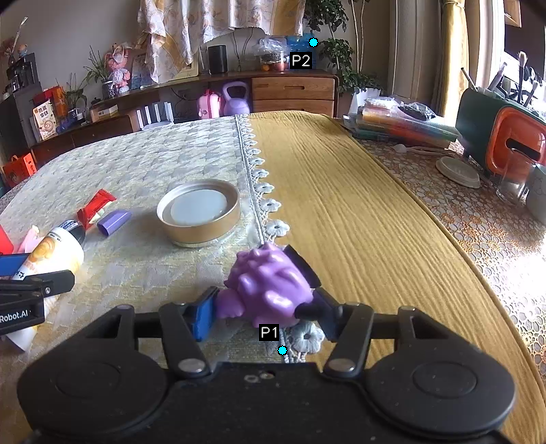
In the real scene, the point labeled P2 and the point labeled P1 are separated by 1.83m, point to point.
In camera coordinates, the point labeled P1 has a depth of 0.14m.
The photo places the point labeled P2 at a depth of 1.34m.
